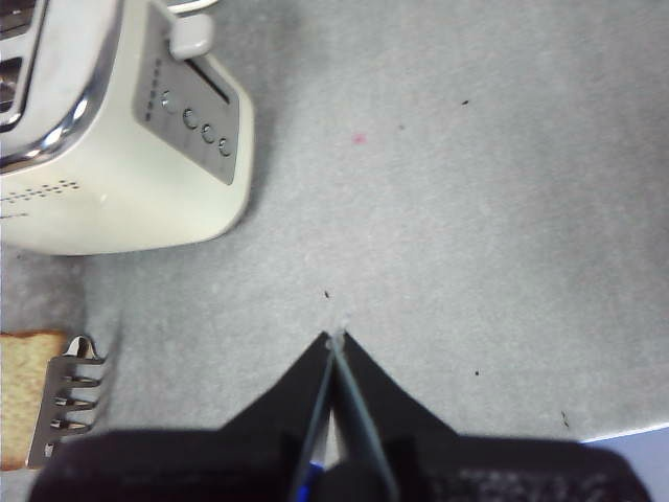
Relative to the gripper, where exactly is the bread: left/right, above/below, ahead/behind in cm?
Left: 27.9 centimeters, down: 16.3 centimeters, forward: 24.3 centimeters

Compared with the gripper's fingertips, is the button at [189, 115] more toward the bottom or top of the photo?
Top

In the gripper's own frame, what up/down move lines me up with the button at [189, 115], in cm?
Up: 4.1 centimeters

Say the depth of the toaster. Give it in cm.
About 27.1 centimeters

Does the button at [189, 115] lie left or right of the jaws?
Left

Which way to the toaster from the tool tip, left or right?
Left

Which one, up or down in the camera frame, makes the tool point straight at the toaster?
Up

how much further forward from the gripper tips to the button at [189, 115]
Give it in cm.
About 21.7 centimeters

